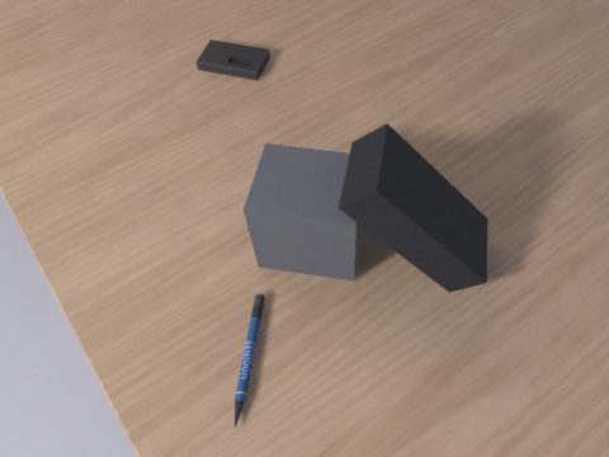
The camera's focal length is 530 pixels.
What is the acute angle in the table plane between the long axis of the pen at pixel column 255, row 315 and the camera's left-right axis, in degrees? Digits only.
83
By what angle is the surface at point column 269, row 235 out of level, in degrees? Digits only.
90
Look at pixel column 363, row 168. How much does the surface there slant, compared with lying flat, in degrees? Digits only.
43
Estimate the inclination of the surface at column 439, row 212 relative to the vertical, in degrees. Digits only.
43
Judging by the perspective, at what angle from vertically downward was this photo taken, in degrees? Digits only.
34
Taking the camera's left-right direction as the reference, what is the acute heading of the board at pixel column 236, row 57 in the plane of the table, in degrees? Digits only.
18
